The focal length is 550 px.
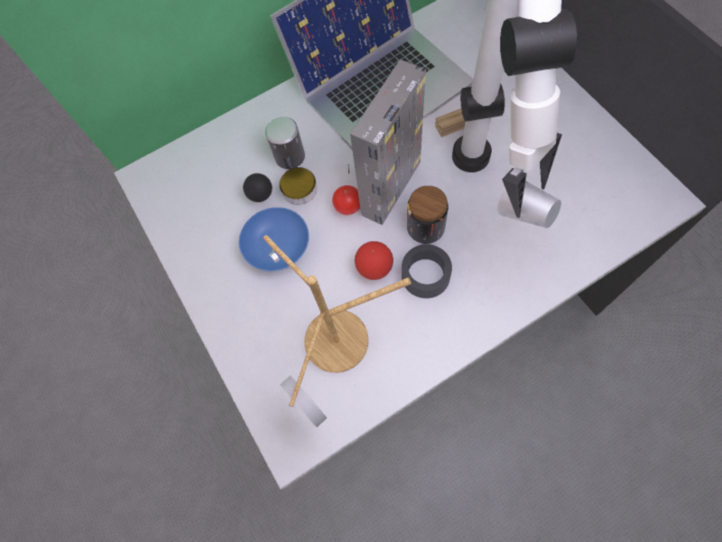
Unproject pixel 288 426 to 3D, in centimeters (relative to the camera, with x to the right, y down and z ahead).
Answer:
(-14.3, 30.6, 107.4)

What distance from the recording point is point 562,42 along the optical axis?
65.0cm

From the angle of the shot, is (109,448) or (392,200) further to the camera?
(109,448)

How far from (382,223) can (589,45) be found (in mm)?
624

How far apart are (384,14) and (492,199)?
54.8cm

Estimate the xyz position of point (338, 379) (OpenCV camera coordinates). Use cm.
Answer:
(-4.5, 22.0, 110.3)

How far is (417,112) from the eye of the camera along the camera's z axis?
108.1 centimetres

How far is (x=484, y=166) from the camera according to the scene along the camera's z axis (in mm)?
1255

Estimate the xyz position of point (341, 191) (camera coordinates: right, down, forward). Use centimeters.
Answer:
(-4.3, -17.3, 119.9)

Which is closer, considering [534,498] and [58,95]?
[58,95]

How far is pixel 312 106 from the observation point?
4.453 ft

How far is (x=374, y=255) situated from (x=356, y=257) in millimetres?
41

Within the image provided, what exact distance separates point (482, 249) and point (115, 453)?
141.1 centimetres

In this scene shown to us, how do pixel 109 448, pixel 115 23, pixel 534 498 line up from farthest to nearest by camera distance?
pixel 109 448 > pixel 534 498 > pixel 115 23

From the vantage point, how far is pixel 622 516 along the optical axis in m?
1.645

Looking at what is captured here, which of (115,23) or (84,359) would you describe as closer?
(115,23)

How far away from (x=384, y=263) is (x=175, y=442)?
112.7 centimetres

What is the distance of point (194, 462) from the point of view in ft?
5.866

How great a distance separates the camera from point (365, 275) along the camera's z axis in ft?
3.723

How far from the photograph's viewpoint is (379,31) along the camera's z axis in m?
1.379

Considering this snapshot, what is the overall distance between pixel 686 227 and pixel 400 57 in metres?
0.806

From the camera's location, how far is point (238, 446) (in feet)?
5.900

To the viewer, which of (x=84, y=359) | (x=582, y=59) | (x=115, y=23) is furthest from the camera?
(x=84, y=359)
